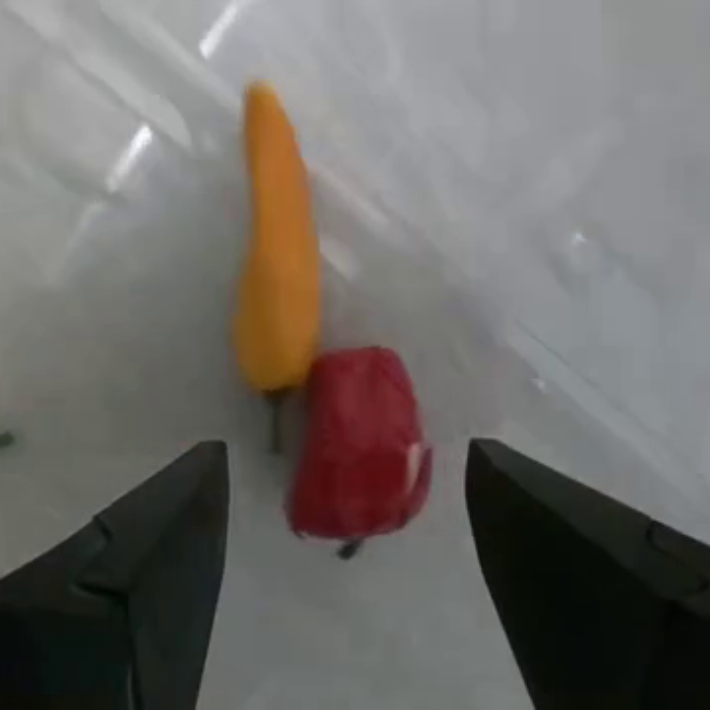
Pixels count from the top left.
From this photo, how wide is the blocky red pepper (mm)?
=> 23
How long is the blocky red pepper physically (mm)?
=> 36
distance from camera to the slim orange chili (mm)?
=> 113
